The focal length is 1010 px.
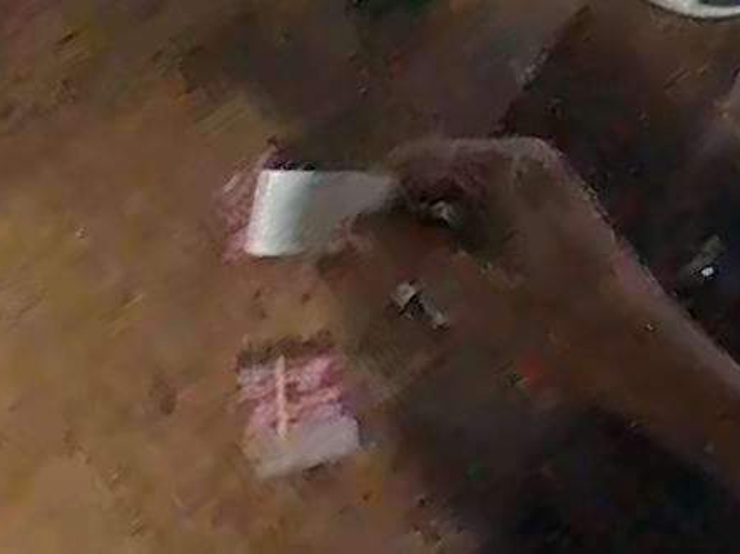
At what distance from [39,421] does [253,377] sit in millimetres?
123

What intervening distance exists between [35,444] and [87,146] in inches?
7.67

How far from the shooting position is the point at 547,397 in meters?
0.516

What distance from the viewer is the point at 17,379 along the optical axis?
54.3 centimetres

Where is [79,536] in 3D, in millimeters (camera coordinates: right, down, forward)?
(-144, 129, 497)

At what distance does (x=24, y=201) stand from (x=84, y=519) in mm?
210

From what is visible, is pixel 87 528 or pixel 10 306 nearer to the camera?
pixel 87 528

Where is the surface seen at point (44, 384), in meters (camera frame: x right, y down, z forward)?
(-0.175, 0.058, 0.539)

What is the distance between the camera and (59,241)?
0.588 metres

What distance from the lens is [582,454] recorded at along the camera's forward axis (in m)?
0.508

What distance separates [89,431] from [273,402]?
10.4 cm

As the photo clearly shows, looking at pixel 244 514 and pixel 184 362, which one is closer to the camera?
pixel 244 514

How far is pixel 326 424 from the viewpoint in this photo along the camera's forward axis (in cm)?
49.5

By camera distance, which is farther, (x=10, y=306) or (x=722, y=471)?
(x=10, y=306)

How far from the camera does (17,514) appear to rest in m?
0.505

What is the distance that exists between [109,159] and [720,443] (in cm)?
38.1

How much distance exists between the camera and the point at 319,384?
50.4cm

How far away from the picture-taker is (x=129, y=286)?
1.866 feet

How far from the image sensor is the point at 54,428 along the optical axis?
0.526m

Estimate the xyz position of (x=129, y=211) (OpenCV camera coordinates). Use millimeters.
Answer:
(-143, -39, 598)

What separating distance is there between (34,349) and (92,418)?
2.30 inches
